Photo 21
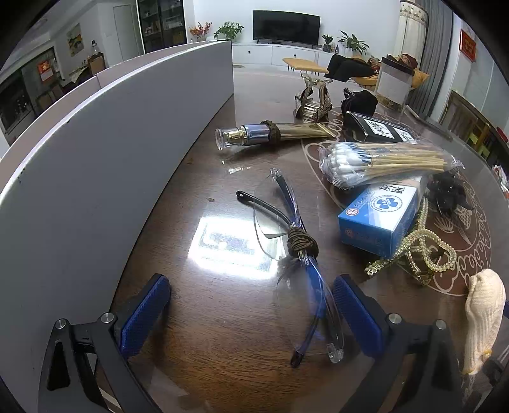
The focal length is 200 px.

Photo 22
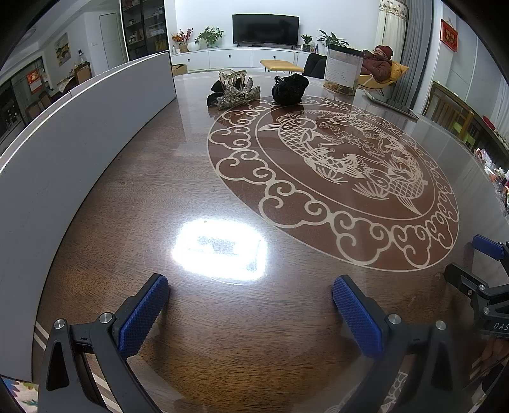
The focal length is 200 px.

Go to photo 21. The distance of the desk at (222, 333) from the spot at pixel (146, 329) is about 4.4 centimetres.
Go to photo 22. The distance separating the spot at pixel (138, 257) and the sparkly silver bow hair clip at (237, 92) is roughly 25.3 centimetres.
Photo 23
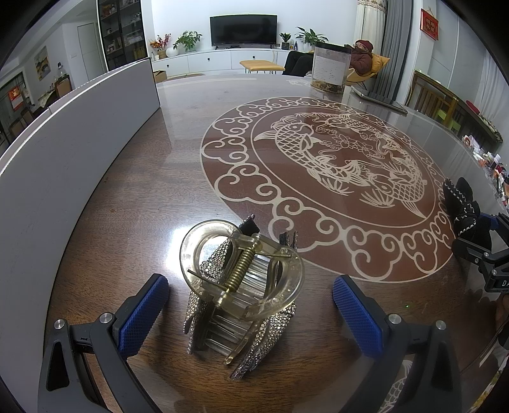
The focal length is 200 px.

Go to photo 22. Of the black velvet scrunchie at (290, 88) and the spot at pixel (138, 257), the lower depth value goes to the spot at pixel (138, 257).
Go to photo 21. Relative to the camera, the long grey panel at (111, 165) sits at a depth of 9.1 centimetres.
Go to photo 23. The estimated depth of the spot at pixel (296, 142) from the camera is 20.3 centimetres.
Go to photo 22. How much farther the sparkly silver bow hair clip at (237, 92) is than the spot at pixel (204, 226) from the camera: 10.4 centimetres.
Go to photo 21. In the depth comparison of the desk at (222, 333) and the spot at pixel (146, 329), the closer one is the spot at pixel (146, 329).
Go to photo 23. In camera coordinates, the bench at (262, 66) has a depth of 131.1 centimetres.
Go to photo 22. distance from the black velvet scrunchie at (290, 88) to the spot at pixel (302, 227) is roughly 23.1 centimetres
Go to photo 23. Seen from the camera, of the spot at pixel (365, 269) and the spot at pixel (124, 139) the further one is the spot at pixel (124, 139).
